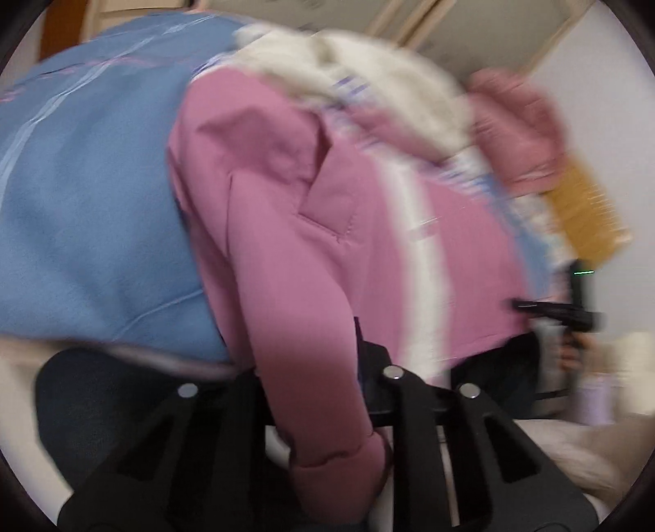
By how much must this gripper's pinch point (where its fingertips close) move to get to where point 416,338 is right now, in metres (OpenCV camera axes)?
(0.074, 0.029, 0.062)

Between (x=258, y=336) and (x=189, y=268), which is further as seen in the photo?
(x=189, y=268)

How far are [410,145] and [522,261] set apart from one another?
15.06 inches

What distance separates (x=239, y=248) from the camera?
0.303 feet

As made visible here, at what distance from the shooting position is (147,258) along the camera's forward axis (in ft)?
0.32

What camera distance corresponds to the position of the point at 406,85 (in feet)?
1.00

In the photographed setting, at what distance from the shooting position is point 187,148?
0.11 m

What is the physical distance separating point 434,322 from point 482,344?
0.10 m

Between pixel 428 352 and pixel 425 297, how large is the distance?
0.05 meters

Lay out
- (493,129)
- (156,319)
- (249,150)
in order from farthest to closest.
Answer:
1. (493,129)
2. (249,150)
3. (156,319)

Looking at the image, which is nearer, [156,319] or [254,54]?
[156,319]

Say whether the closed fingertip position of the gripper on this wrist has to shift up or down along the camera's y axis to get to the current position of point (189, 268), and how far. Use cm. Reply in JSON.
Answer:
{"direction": "up", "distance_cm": 3.2}

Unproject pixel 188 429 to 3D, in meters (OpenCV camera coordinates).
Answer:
(-0.038, 0.045, 0.049)

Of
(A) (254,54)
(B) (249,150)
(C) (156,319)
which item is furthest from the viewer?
(A) (254,54)

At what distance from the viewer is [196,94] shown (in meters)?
0.12

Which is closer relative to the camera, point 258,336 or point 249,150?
point 258,336

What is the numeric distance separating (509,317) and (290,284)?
13.27 inches

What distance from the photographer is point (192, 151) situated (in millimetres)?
107

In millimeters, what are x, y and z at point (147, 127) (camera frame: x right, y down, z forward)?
(-130, -96, 125)

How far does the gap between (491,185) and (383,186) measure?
0.66 m

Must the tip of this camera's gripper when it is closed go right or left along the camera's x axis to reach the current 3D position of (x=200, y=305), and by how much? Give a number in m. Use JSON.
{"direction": "left", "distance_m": 0.058}

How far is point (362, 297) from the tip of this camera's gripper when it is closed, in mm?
46

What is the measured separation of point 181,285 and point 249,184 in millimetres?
57

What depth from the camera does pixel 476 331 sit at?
0.786ft

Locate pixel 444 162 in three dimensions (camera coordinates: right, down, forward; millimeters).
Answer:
(171, -146, 320)

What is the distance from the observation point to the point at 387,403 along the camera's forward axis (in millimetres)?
68

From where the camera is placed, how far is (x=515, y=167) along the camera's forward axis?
72.4 cm
